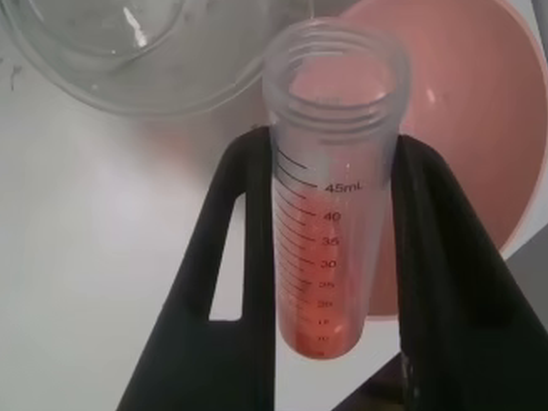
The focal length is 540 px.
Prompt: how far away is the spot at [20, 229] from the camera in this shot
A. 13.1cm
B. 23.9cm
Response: B

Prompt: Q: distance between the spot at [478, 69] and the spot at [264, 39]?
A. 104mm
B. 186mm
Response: A

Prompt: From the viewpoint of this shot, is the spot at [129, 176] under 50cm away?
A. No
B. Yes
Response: B

